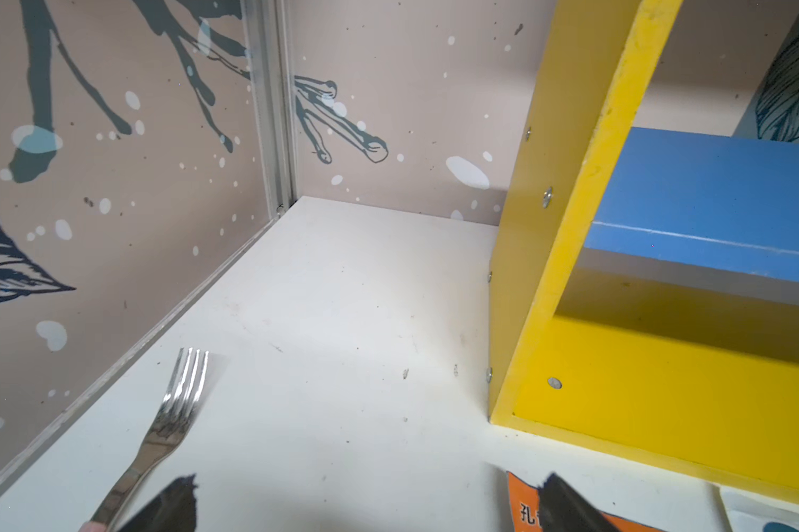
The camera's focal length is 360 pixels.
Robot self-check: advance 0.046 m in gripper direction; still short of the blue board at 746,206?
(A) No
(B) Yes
(B) Yes
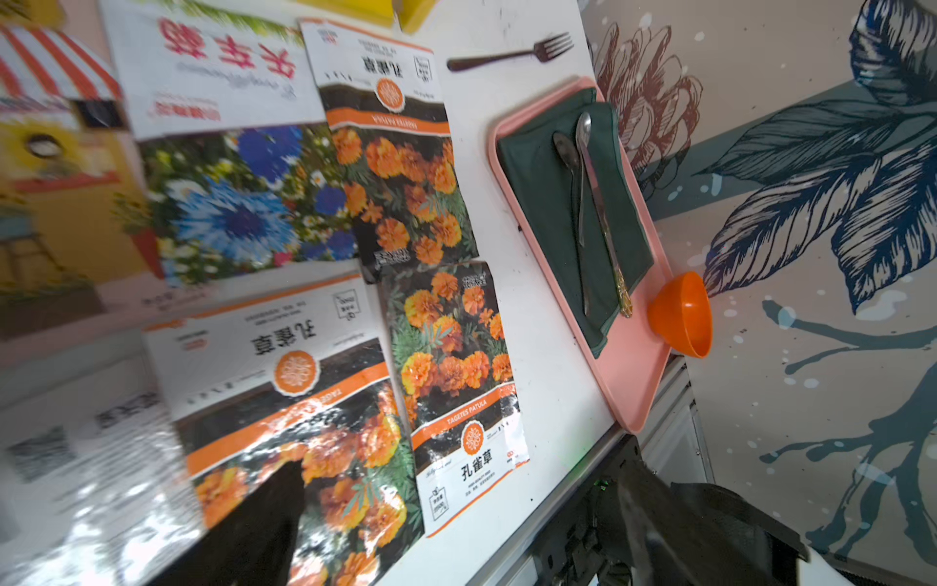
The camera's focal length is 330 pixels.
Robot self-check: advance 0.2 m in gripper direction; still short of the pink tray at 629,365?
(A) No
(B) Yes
(B) Yes
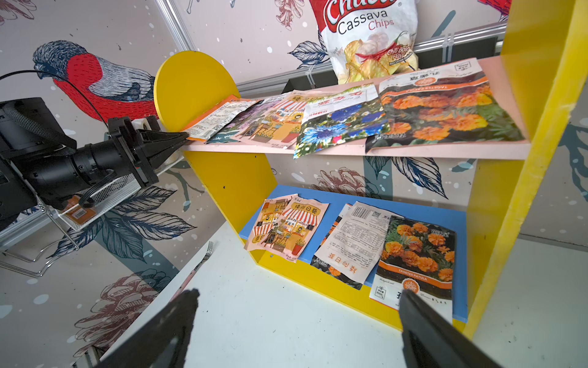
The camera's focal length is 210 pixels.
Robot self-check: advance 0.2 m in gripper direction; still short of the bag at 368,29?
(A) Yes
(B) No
(A) Yes
